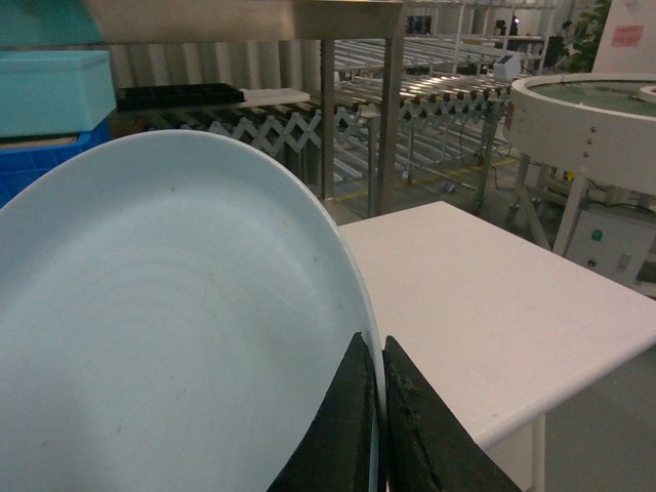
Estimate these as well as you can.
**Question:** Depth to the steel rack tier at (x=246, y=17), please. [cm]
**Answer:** 89.7 cm

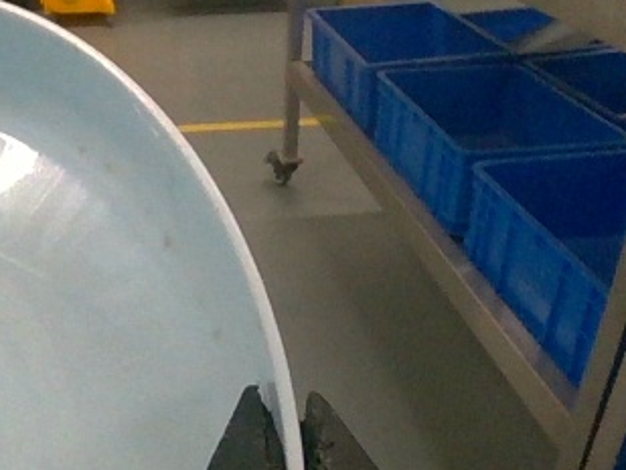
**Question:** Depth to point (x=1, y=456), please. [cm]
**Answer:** 11.5 cm

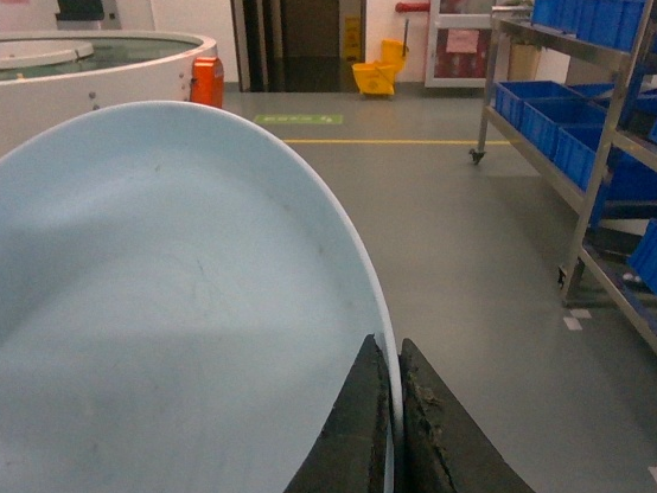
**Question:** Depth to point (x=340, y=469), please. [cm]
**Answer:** 6.5 cm

